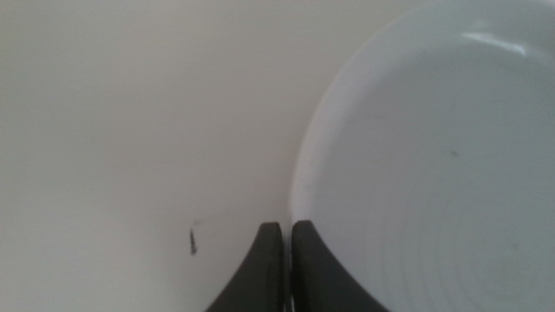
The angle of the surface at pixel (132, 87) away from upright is 90°.
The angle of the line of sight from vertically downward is 17°.
